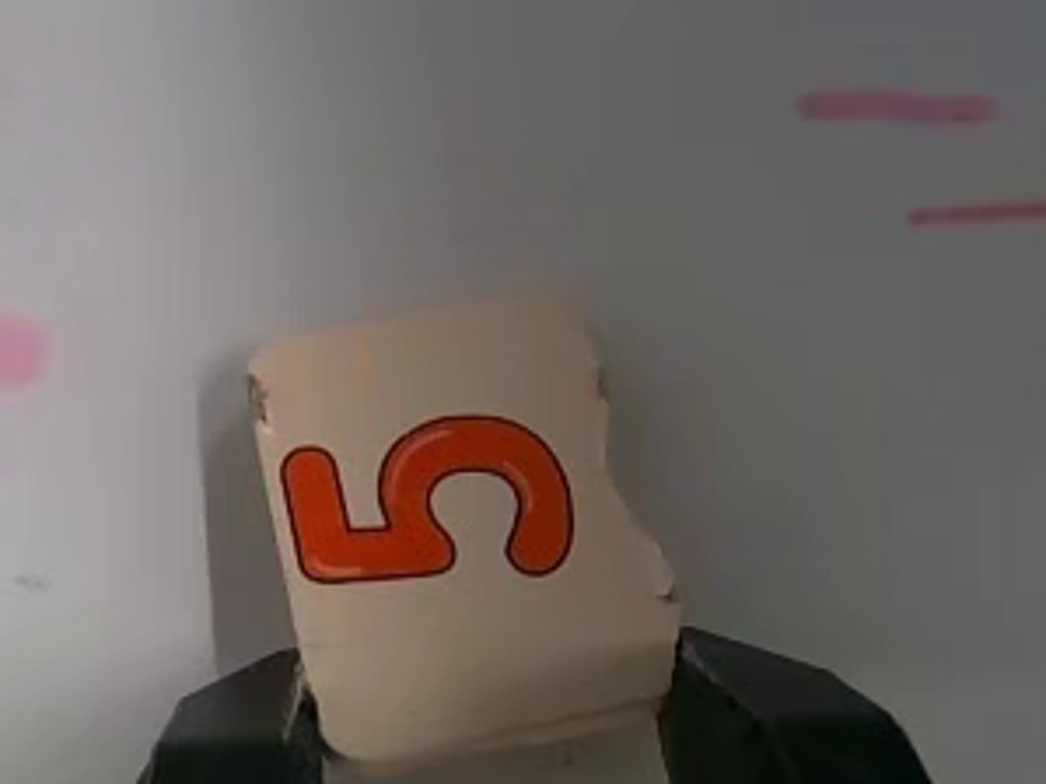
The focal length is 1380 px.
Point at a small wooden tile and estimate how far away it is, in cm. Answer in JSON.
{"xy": [481, 593], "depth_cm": 9.8}
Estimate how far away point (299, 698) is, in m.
0.09
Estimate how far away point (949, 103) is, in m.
0.12
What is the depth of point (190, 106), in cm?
11.8
